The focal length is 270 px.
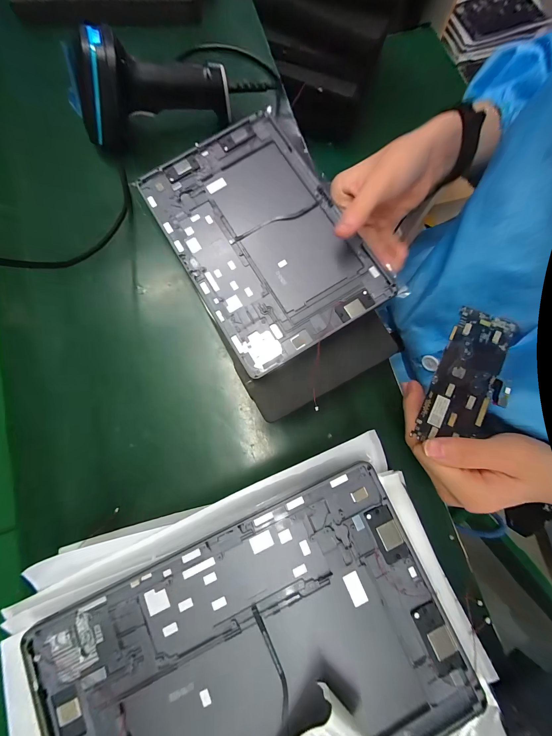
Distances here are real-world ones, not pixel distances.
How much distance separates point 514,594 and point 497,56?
787 mm

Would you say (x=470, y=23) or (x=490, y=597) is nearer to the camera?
(x=490, y=597)

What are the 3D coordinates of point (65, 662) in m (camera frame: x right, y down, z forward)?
(-0.136, 0.190, 0.171)

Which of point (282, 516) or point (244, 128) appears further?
point (244, 128)

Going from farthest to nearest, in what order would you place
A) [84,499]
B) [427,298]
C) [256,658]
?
1. [427,298]
2. [84,499]
3. [256,658]

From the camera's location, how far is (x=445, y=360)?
224mm

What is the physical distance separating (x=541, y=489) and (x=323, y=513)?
0.15m

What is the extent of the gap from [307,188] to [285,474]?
0.948 ft

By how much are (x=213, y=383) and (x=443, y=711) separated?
29.0cm

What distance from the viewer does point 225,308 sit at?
268 millimetres

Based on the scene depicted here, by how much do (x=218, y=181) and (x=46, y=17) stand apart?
14.63 inches

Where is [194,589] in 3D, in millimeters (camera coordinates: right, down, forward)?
(-56, 153, 184)

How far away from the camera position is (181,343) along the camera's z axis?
28.3 cm

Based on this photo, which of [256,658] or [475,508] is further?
[475,508]

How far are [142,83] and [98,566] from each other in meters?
0.46

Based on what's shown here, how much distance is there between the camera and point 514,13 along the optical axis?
0.87 meters

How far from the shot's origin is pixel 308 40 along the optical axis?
0.47 meters

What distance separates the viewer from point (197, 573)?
0.18 meters

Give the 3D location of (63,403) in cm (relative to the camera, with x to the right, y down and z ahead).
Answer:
(-21.5, 3.6, 26.8)

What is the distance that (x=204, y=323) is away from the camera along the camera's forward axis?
0.29 m

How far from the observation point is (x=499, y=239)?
22.5 cm

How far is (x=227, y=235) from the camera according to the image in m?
0.28

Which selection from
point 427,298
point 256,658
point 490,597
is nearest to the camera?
point 256,658
